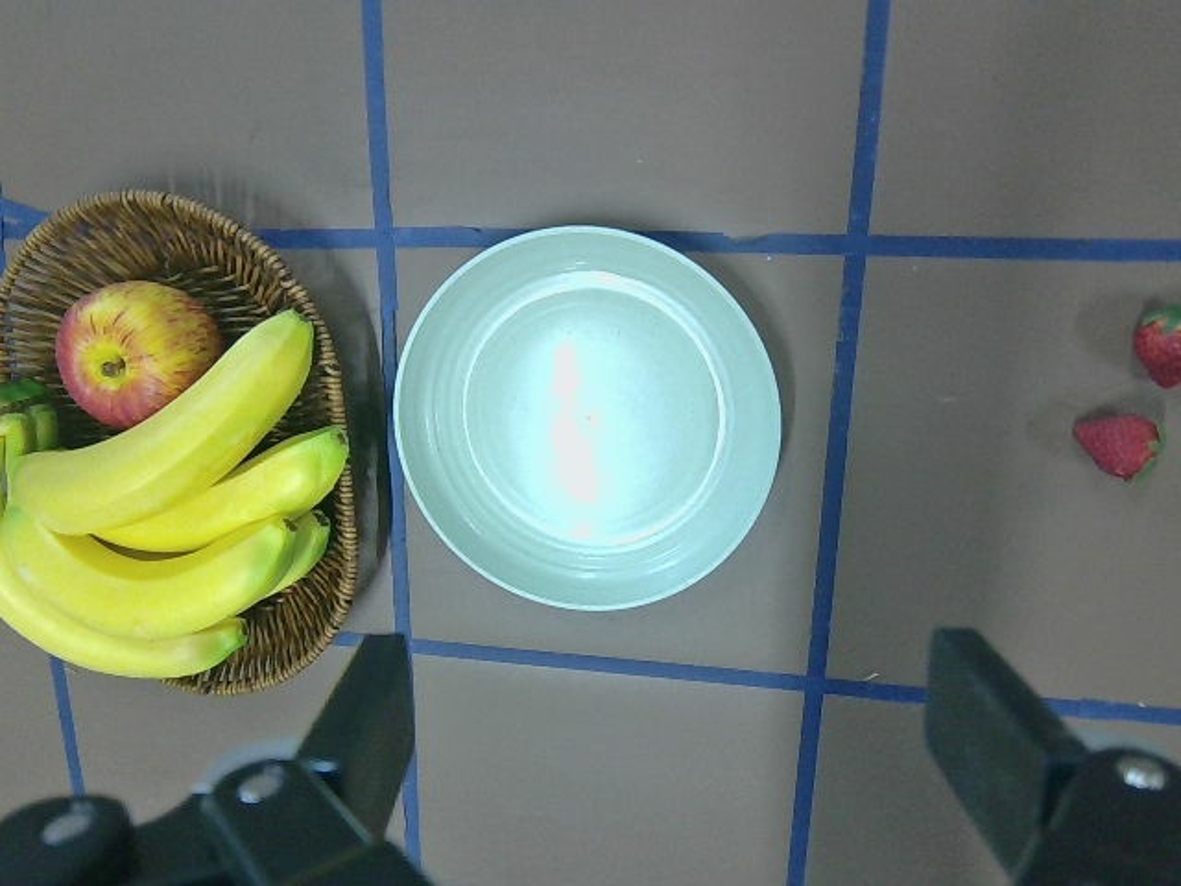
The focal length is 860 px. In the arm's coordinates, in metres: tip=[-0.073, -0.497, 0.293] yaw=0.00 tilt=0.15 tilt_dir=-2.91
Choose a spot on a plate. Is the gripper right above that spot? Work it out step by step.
Plate: pixel (587, 419)
Going straight down, the gripper lands at: (722, 384)
Gap right in the image ≈ -0.070 m
Gap up in the image ≈ -0.021 m
Image right, in the arm's axes = (cos(yaw), sin(yaw)) = (cos(0.00), sin(0.00)) = (1.000, 0.000)
Image up, in the arm's axes = (-sin(yaw), cos(yaw)) = (0.000, 1.000)
Move = gap right · image right + gap up · image up = -0.070 · (1.000, 0.000) + (-0.021) · (0.000, 1.000) = (-0.070, -0.021) m
Goal = tip + move = (-0.073, -0.497) + (-0.070, -0.021) = (-0.143, -0.518) m
Length of the move = √((-0.070)² + (-0.021)²) = 0.073 m
Lined up (within 0.02 m)? 0.073 ≥ 0.02, so no
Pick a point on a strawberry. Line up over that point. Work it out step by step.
Strawberry: pixel (1121, 443)
Going straight down, the gripper lands at: (722, 384)
Gap right in the image ≈ 0.181 m
Gap up in the image ≈ -0.022 m
Image right, in the arm's axes = (cos(yaw), sin(yaw)) = (cos(0.00), sin(0.00)) = (1.000, 0.000)
Image up, in the arm's axes = (-sin(yaw), cos(yaw)) = (0.000, 1.000)
Move = gap right · image right + gap up · image up = 0.181 · (1.000, 0.000) + (-0.022) · (0.000, 1.000) = (0.181, -0.022) m
Goal = tip + move = (-0.073, -0.497) + (0.181, -0.022) = (0.108, -0.519) m
Length of the move = √(0.181² + (-0.022)²) = 0.182 m
Lined up to begin with (within 0.02 m)? 0.182 ≥ 0.02, so no
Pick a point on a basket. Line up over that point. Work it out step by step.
Basket: pixel (130, 235)
Going straight down, the gripper lands at: (722, 384)
Gap right in the image ≈ -0.306 m
Gap up in the image ≈ 0.077 m
Image right, in the arm's axes = (cos(yaw), sin(yaw)) = (cos(0.00), sin(0.00)) = (1.000, 0.000)
Image up, in the arm's axes = (-sin(yaw), cos(yaw)) = (0.000, 1.000)
Move = gap right · image right + gap up · image up = -0.306 · (1.000, 0.000) + 0.077 · (0.000, 1.000) = (-0.306, 0.077) m
Goal = tip + move = (-0.073, -0.497) + (-0.306, 0.077) = (-0.379, -0.420) m
Length of the move = √((-0.306)² + 0.077²) = 0.316 m
Lined up to begin with (within 0.02 m)? 0.316 ≥ 0.02, so no
